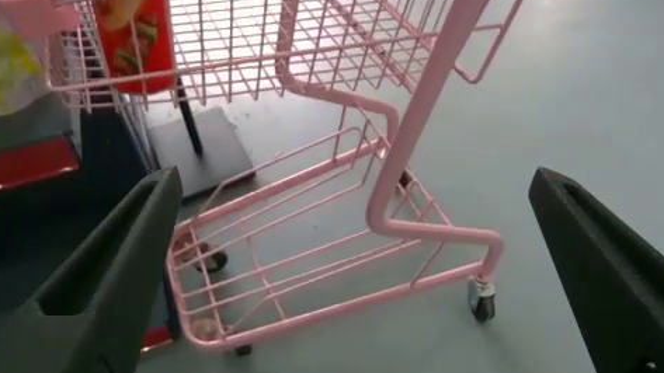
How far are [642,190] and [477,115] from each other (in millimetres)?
468

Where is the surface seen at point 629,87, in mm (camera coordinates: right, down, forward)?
(951, -316, 1507)

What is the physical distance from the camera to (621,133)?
1.366 metres

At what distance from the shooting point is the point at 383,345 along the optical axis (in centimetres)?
91.5

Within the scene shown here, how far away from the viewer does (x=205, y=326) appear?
0.800 m

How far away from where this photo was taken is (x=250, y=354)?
887mm

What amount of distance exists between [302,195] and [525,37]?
107.2 cm

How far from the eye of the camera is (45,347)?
6.7 cm

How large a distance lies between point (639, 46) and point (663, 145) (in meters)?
0.505

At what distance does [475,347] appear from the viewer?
92.1 centimetres

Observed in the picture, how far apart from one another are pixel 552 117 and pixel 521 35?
16.78 inches

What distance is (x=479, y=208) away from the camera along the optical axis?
1.166 meters

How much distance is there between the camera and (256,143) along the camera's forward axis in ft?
4.393

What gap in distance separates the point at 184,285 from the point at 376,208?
0.533 metres

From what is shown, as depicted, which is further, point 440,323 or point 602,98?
point 602,98

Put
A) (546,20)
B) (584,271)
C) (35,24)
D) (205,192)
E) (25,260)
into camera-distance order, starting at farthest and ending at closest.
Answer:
(546,20) > (205,192) > (25,260) > (35,24) > (584,271)

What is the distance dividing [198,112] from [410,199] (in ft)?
2.236

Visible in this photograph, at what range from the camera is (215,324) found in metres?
0.813

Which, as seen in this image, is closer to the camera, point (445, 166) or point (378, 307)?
point (378, 307)

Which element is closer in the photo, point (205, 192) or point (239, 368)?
point (239, 368)

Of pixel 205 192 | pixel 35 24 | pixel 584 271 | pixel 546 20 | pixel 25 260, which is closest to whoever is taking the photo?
pixel 584 271

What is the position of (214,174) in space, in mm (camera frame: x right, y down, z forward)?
(-312, -31, 1210)

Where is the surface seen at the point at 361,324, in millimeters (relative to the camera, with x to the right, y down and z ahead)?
(60, 284, 942)
